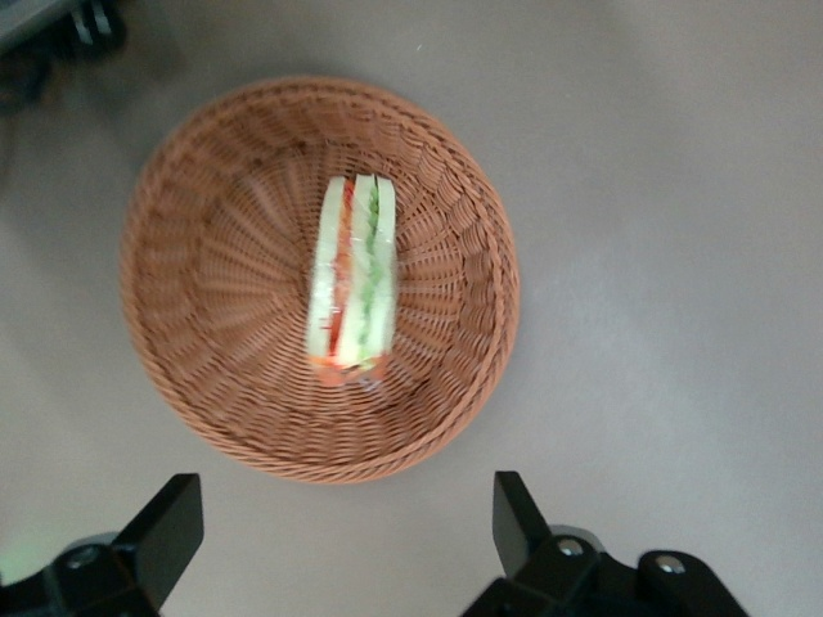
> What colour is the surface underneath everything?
The surface is grey.
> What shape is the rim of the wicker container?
The rim is round.
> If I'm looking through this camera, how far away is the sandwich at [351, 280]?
Roughly 30.1cm
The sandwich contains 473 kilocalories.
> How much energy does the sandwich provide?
The sandwich provides 473 kilocalories.
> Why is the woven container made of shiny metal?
It isn't metal; it looks like brown wicker.
